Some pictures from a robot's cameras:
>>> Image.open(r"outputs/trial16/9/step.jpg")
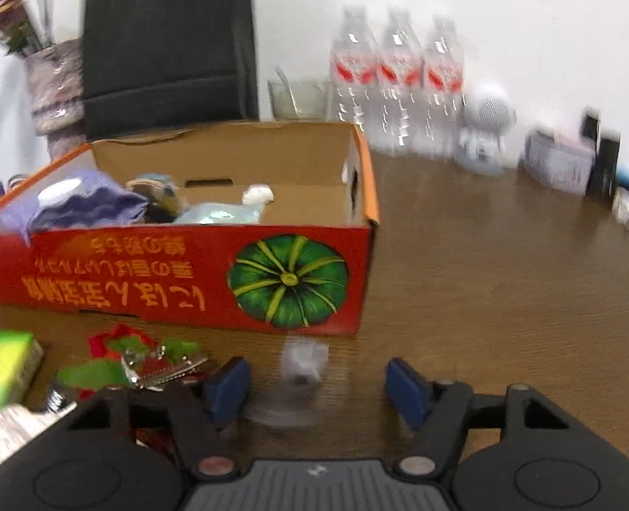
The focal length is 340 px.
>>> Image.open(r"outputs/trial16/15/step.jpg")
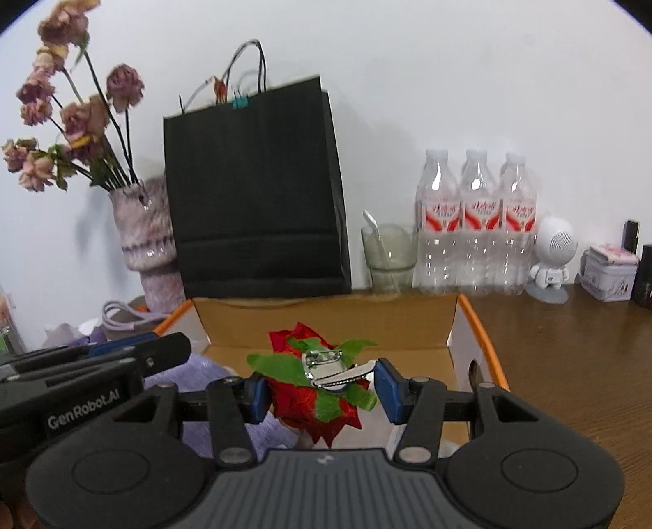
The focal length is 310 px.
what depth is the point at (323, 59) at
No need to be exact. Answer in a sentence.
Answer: Relative to the camera, the point at (323, 59) sits at a depth of 41 centimeters.
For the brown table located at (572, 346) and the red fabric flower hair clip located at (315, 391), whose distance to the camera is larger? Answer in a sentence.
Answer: Comparing the brown table located at (572, 346) with the red fabric flower hair clip located at (315, 391), the object at greater depth is the brown table.
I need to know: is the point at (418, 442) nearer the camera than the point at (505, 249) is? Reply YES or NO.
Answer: YES
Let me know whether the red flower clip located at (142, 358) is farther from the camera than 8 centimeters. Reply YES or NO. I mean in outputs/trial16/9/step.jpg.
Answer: YES
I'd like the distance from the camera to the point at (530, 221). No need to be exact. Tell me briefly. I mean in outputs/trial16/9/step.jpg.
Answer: The depth of the point at (530, 221) is 33 centimeters.
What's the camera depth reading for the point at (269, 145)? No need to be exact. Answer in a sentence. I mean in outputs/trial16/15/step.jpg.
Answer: The picture puts the point at (269, 145) at a depth of 37 centimeters.
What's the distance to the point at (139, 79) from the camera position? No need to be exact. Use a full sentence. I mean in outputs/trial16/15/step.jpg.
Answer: The camera's distance to the point at (139, 79) comes out to 31 centimeters.
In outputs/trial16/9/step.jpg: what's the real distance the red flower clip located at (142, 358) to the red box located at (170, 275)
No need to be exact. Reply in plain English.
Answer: Straight-line distance, the red flower clip located at (142, 358) to the red box located at (170, 275): 5 centimeters.
